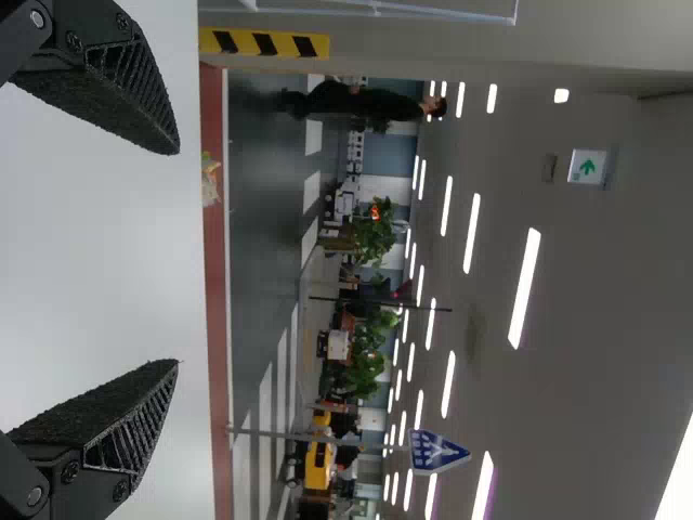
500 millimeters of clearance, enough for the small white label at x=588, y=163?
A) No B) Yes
B) Yes
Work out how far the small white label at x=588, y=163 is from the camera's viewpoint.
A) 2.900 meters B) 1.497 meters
A) 2.900 meters
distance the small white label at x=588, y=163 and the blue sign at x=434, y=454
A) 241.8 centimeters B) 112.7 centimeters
A) 241.8 centimeters
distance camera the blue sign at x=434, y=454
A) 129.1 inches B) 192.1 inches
A) 129.1 inches
